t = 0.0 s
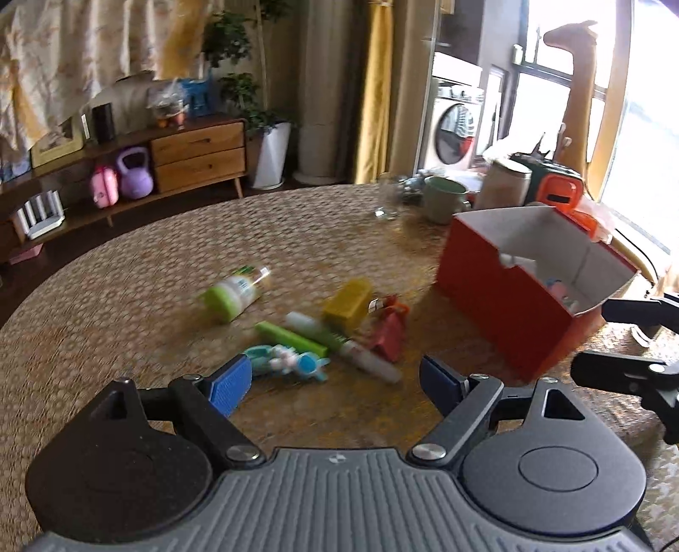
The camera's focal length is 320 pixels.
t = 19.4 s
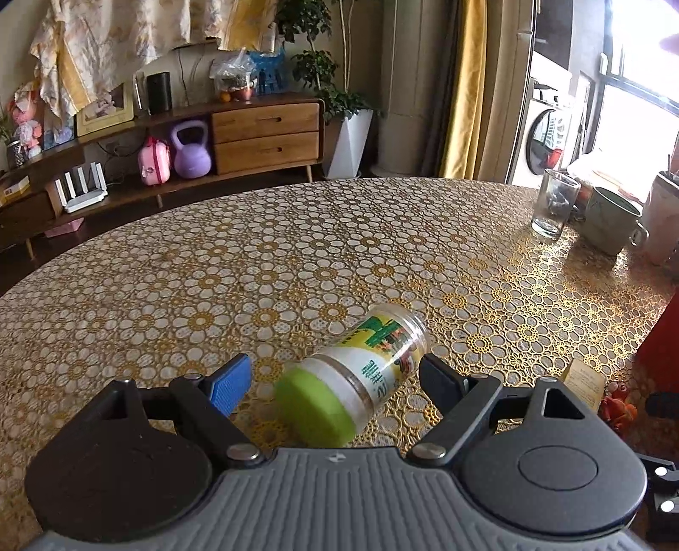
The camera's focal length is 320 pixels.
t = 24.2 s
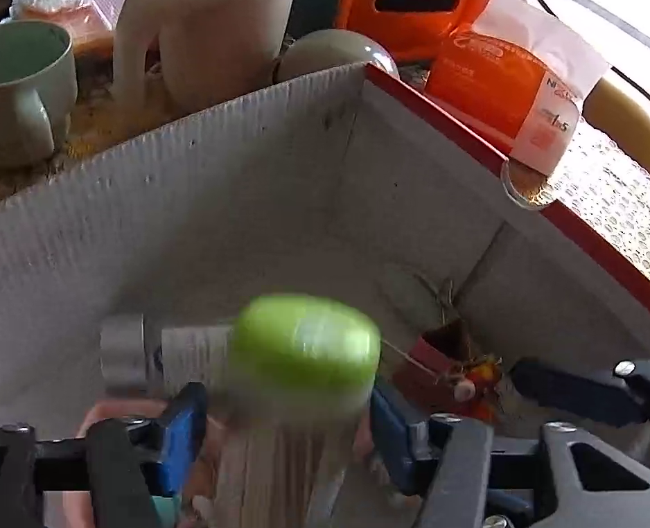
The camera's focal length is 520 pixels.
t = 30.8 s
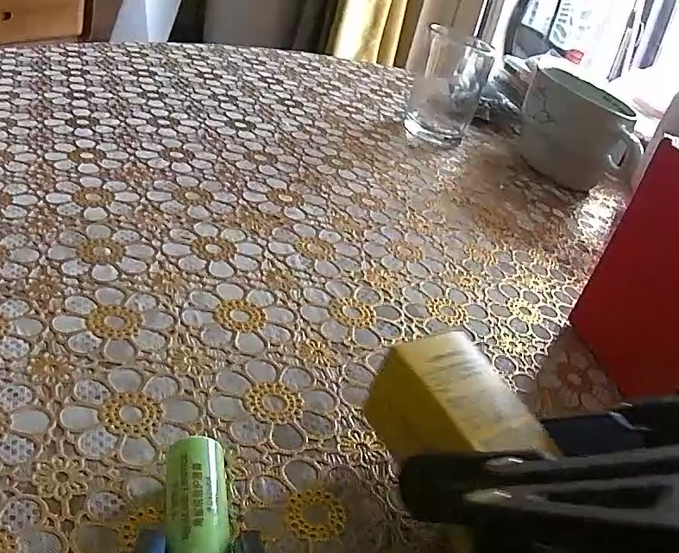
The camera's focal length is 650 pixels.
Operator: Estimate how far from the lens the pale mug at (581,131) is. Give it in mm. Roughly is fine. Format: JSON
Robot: {"estimate_mm": 442}
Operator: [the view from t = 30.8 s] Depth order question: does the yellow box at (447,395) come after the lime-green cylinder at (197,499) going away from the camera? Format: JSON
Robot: {"estimate": true}
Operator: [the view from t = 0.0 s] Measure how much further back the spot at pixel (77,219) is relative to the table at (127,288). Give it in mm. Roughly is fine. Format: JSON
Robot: {"estimate_mm": 806}
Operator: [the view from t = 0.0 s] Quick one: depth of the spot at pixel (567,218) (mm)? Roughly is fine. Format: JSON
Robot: {"estimate_mm": 444}
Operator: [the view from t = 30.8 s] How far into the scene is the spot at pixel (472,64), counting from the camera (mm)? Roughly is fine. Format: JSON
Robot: {"estimate_mm": 434}
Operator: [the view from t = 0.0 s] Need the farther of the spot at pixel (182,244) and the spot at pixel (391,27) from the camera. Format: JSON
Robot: {"estimate": "spot at pixel (391,27)"}
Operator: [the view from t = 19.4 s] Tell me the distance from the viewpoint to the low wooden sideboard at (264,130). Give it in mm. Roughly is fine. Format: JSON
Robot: {"estimate_mm": 1266}
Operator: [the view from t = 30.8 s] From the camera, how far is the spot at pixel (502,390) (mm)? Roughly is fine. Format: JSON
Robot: {"estimate_mm": 184}
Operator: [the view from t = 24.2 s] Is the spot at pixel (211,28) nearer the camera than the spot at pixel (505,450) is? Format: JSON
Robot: {"estimate": false}
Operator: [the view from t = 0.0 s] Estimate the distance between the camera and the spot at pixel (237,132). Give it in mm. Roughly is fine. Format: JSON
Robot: {"estimate_mm": 1474}
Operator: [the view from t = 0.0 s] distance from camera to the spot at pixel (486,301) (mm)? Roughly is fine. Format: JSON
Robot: {"estimate_mm": 353}
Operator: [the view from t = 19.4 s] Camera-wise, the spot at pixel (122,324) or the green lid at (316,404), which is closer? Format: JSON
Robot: {"estimate": "green lid at (316,404)"}
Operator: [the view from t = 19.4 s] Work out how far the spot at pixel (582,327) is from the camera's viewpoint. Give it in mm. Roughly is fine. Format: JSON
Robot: {"estimate_mm": 218}
